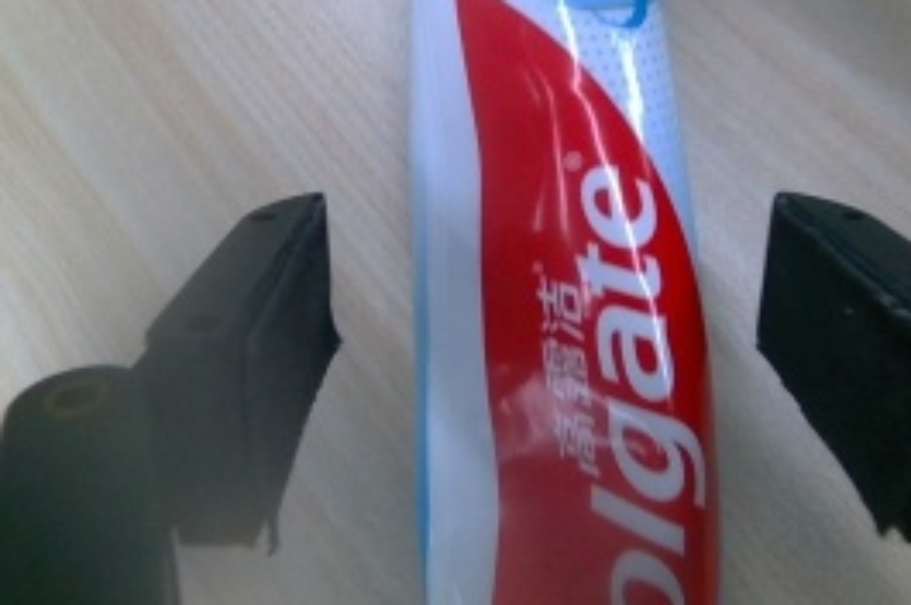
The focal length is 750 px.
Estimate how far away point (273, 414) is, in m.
0.077
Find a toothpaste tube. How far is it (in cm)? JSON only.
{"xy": [568, 500], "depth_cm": 9.6}
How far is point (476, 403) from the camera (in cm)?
10.3
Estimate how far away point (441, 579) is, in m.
0.103
